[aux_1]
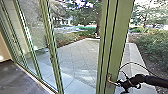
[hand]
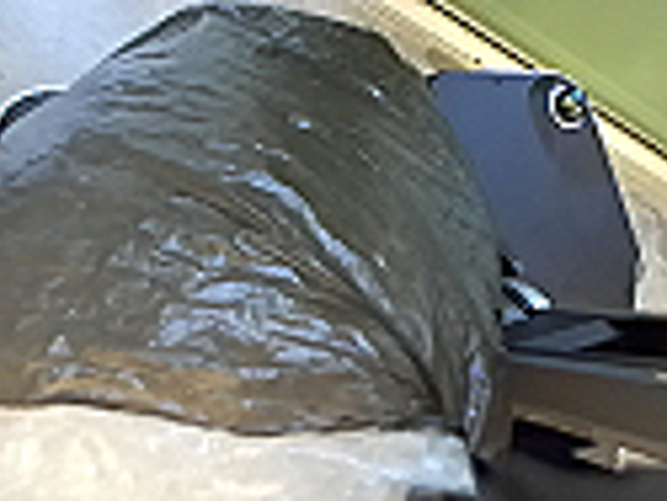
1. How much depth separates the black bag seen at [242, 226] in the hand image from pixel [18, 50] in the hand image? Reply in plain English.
Something like 54.5 centimetres.
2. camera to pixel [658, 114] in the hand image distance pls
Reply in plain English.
Maybe 109.2 centimetres.
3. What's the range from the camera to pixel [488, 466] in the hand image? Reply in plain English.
Somewhere near 12.7 centimetres.
